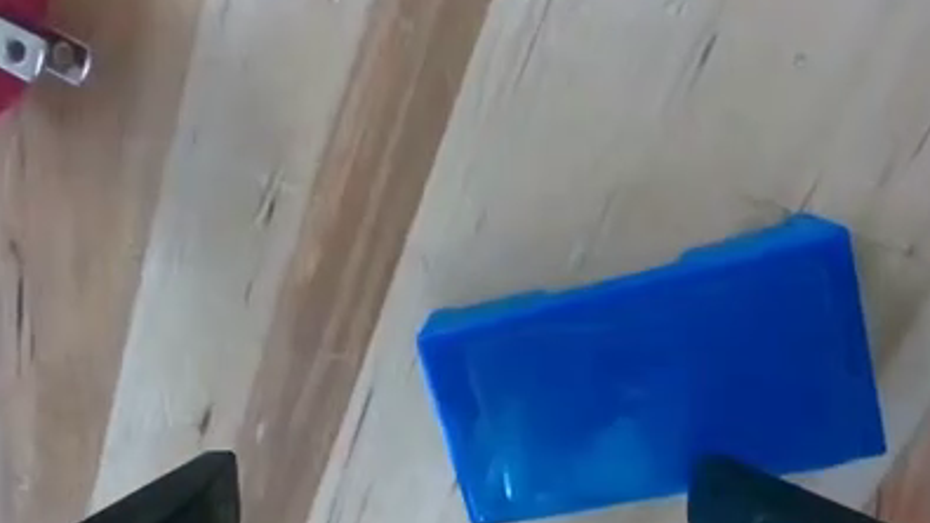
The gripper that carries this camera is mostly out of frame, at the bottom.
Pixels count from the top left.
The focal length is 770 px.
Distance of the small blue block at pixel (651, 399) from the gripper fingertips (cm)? 3.1
